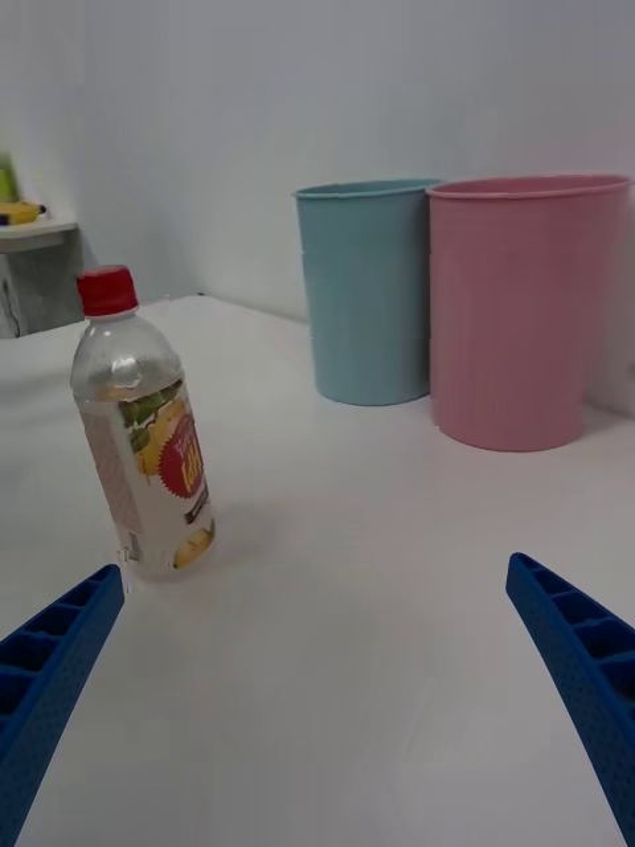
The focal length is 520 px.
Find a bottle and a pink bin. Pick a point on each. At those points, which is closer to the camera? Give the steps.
Bottle: pixel (132, 404), depth ≈ 30.0 cm
Pink bin: pixel (516, 293), depth ≈ 41.2 cm
Compare the depths: 30.0 < 41.2
Closer to the camera: bottle
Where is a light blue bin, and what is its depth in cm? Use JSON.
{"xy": [367, 283], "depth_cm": 52.2}
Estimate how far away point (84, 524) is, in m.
0.43
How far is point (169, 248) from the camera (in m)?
1.19
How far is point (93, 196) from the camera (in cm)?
143.2
